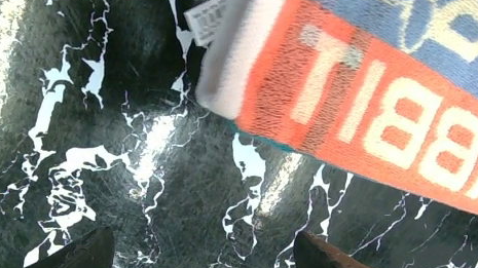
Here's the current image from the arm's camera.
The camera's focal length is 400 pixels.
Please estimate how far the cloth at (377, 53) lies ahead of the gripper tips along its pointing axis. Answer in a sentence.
Counting only the direction the gripper points, the cloth at (377, 53) is ahead of the jaw tips by 77 mm.
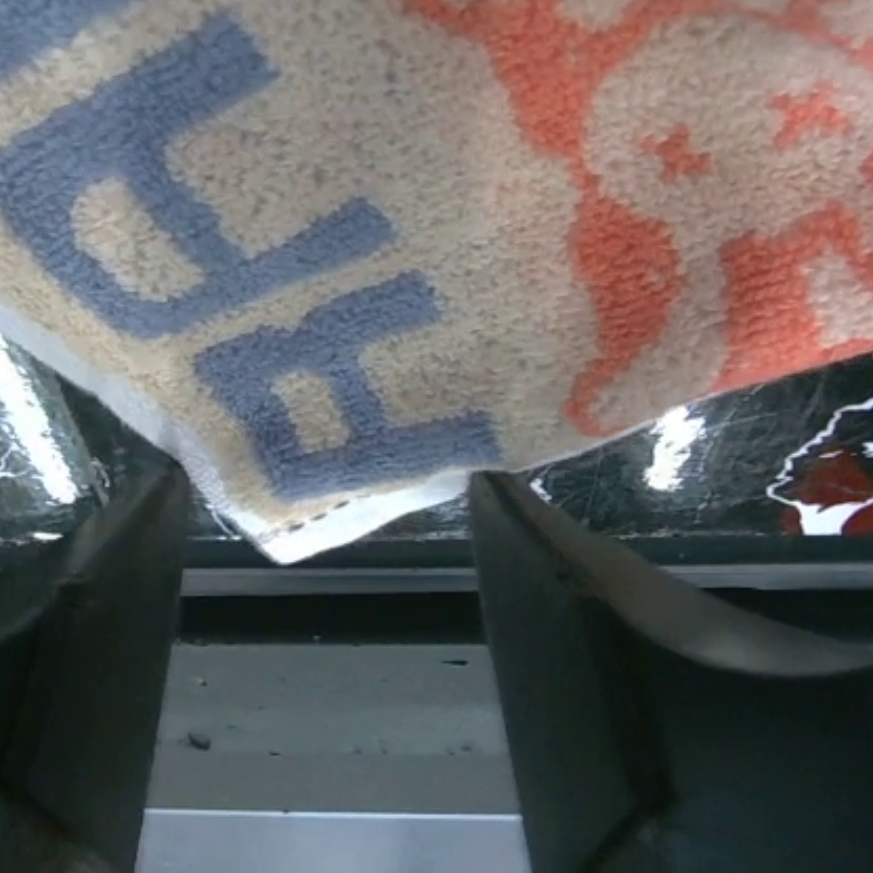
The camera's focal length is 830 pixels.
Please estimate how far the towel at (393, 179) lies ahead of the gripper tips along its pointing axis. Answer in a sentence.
Counting only the direction the gripper points, the towel at (393, 179) is ahead of the jaw tips by 6 mm.
